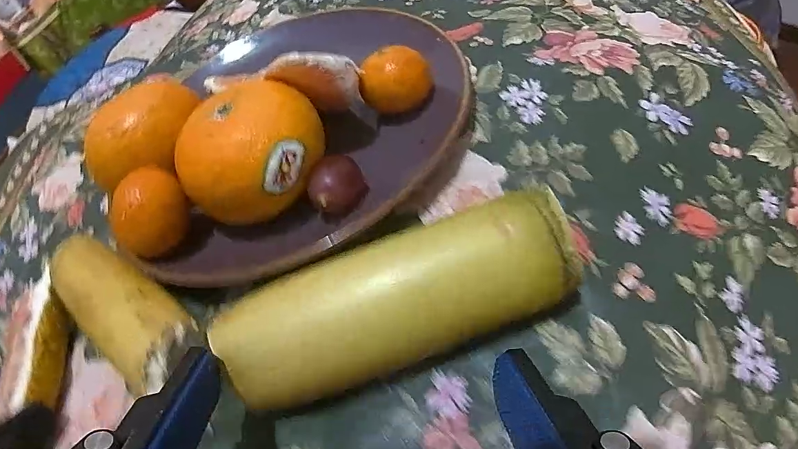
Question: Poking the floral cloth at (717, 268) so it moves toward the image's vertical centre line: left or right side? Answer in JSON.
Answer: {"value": "right"}

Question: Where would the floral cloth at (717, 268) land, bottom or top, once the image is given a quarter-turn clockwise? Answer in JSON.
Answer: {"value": "bottom"}

